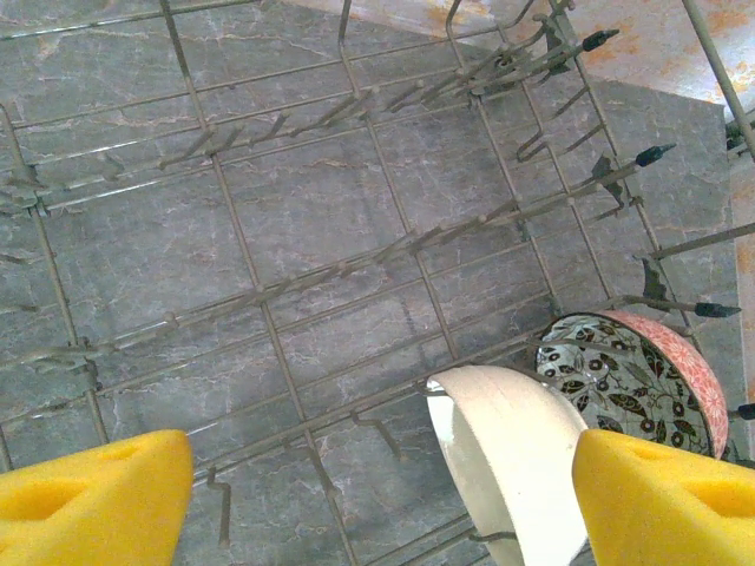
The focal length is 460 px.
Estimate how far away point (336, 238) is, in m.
0.348
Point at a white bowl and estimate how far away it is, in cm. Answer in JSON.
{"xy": [507, 429], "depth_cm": 21.0}
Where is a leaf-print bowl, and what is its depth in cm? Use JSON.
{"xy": [638, 380], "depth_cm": 30.5}
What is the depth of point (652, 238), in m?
0.313
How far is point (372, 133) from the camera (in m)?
0.366
